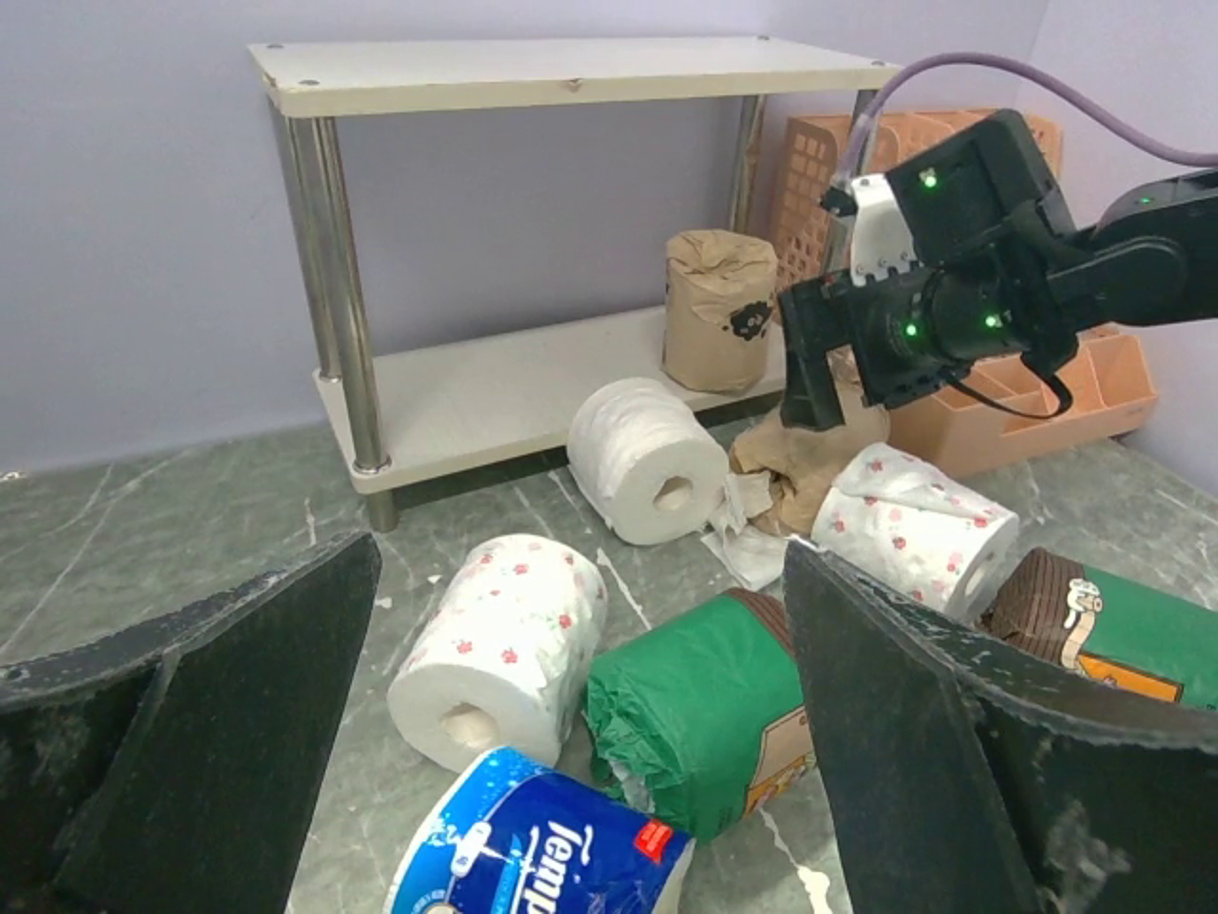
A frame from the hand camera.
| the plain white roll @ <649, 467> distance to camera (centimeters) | 58.7 |
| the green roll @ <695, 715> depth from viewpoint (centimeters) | 39.2 |
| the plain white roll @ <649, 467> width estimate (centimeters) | 14.8 |
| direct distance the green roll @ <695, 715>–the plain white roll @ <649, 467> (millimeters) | 234 |
